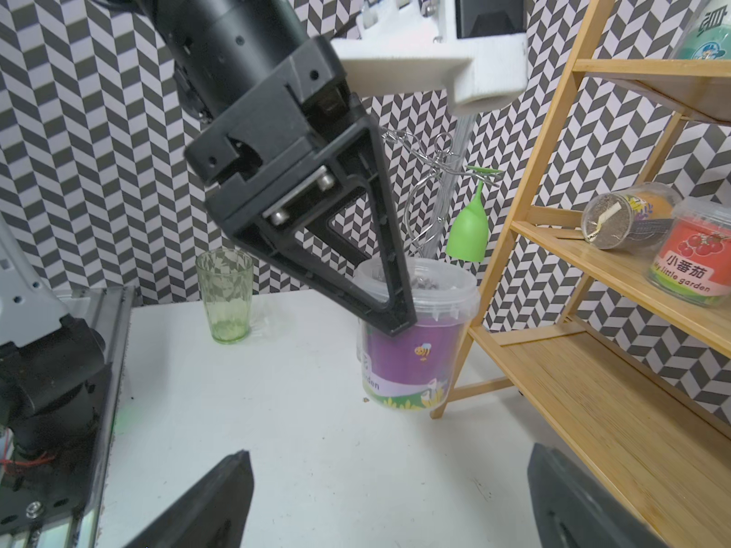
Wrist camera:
Question: Pick the farther one: the green tumbler located at <225, 297> or the seed container located at <417, 352>. Answer in JSON.
Answer: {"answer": "green tumbler"}

Question: The spot at pixel <306, 429> — depth? In centimetres, please. Answer in JSON.
Answer: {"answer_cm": 41.8}

Question: For my depth test, please say which of the spot at pixel <690, 166> and the spot at pixel <173, 282> is the farther object. Answer in JSON.
Answer: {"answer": "spot at pixel <173, 282>"}

Question: Kindly provide the distance between the seed container located at <417, 352> and the spot at pixel <351, 407>. In centimetres, please. Answer in JSON.
Answer: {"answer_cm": 35.5}

Question: How far back from the lens is the spot at pixel <151, 109>? In centimetres, please. Answer in JSON.
Answer: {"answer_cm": 52.4}

Question: How far off is the spot at pixel <351, 407> from whoever took this picture? In centimetres, please. Answer in JSON.
Answer: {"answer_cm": 46.5}

Question: What's the range from the camera to the spot at pixel <619, 324>? In centimetres, please. Answer in JSON.
Answer: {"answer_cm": 55.5}

Question: What's the range from the camera to the spot at pixel <637, 356>? In centimetres, please. Answer in JSON.
Answer: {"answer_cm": 53.5}

